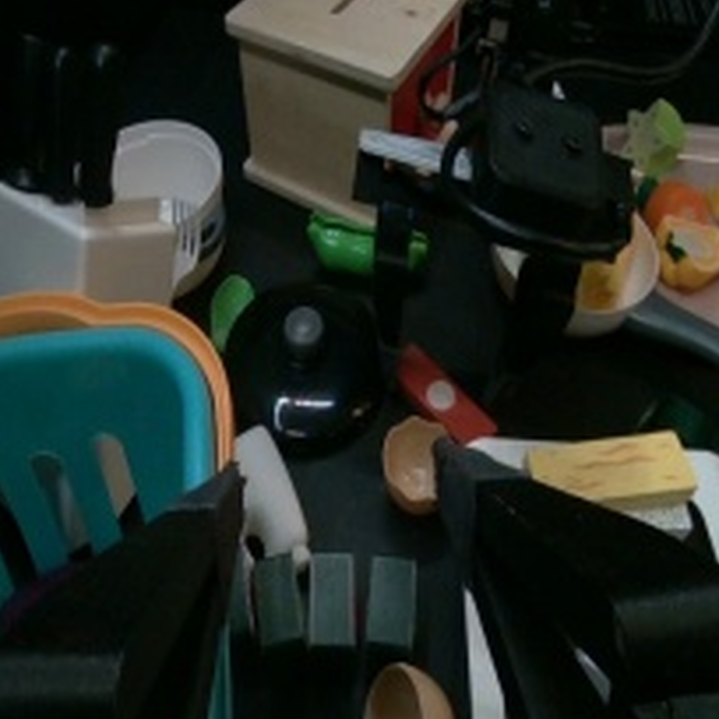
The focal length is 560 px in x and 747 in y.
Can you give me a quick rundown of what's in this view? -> It's a cluttered dark surface covered with what looks like toy kitchen stuff, including an eggshell half, a black domed lid and some play food. There are containers at the left and a wooden box toward the back. Black gripper parts reach in from the bottom.
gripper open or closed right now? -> It's open, with a clear gap between the two black fingers.
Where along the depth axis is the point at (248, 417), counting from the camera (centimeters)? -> 35.4 cm
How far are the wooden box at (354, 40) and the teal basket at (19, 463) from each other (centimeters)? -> 31.5 cm
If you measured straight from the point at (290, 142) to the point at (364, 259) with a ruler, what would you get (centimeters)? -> 11.0 cm
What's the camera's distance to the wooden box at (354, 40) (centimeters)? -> 41.7 cm
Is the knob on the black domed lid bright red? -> No, the knob on that lid is grey.
